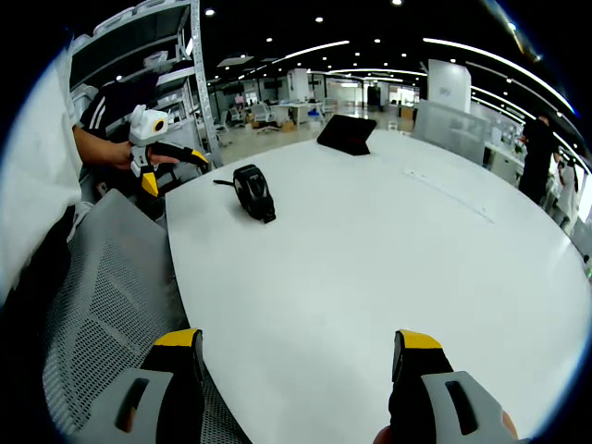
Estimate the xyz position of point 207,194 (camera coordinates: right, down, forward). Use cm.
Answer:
(-22.5, -10.1, 43.9)

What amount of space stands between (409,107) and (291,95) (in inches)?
133.68

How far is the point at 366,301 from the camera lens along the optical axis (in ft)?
0.658

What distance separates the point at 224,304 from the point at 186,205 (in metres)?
0.314

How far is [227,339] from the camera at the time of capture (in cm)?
17.8

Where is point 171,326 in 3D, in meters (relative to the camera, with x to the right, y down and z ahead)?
(-0.167, 0.120, 0.198)

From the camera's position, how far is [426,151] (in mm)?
582

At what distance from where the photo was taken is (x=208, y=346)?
6.72 inches

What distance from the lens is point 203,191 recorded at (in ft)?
1.495

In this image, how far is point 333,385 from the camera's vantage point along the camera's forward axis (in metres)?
0.137

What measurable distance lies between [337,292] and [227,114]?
612.0 cm

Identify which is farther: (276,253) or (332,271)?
(276,253)

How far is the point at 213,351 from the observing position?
166 mm

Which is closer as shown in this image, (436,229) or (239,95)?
(436,229)

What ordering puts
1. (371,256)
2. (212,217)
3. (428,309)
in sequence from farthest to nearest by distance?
(212,217) > (371,256) > (428,309)

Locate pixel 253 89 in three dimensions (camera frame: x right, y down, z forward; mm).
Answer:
(-1376, -4482, 4649)

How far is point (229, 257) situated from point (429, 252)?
292 mm

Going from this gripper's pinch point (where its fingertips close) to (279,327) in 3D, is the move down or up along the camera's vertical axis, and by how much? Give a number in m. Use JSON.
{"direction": "down", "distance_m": 0.034}

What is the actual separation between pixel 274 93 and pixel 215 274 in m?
6.560

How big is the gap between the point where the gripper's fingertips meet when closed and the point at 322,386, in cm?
7.7

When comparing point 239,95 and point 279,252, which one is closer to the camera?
point 279,252

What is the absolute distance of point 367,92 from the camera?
14.394ft

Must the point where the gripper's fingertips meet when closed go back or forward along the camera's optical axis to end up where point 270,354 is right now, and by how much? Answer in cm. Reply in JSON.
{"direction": "forward", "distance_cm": 4.0}

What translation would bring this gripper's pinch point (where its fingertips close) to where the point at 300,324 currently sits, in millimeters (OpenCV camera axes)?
(-3, 30, 64)

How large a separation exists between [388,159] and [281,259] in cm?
45.4

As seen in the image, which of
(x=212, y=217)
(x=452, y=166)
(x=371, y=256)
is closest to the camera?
(x=371, y=256)

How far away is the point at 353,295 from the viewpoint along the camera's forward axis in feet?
0.683
